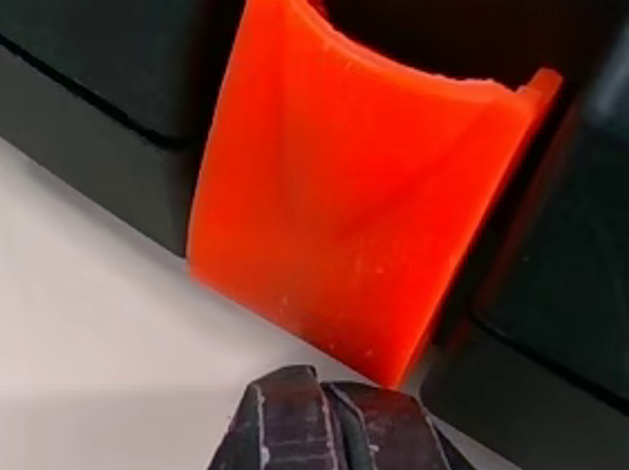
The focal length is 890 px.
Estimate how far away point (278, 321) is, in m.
0.096
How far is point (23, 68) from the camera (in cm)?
10.3
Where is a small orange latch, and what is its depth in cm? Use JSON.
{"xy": [357, 173], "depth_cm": 7.6}
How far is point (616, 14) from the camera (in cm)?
6.5
